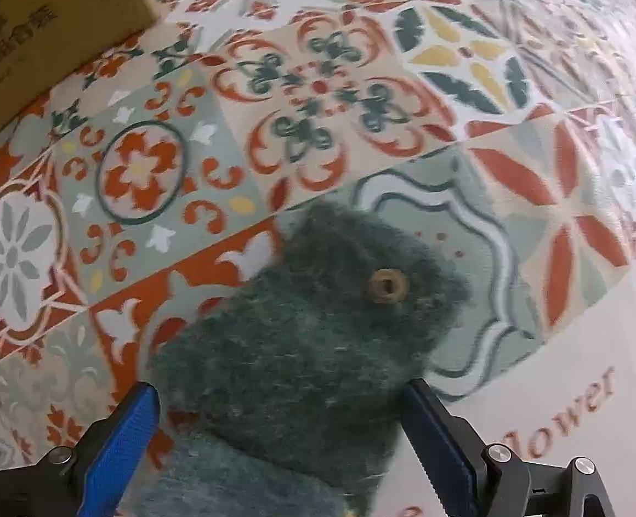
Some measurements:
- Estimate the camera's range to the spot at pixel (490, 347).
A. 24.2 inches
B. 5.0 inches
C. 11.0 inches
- B.
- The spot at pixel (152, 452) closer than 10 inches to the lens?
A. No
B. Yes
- B.
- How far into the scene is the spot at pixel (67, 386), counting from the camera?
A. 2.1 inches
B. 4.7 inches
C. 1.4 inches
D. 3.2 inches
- B.
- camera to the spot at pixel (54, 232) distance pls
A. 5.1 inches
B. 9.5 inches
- A.
